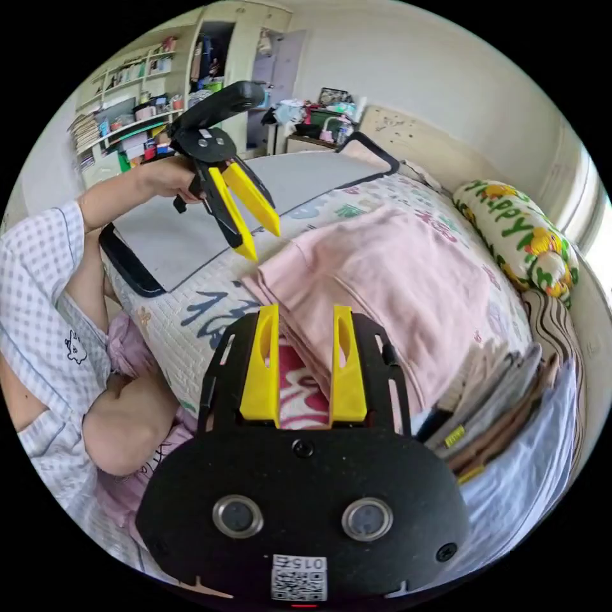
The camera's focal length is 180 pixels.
[INFO] sensor-to-grey mat @ (293, 178) distance: 55.5 cm
[INFO] sensor-to-spot at pixel (259, 386) distance: 6.8 cm
[INFO] sensor-to-spot at pixel (417, 188) distance: 105.6 cm
[INFO] sensor-to-spot at pixel (224, 268) distance: 31.1 cm
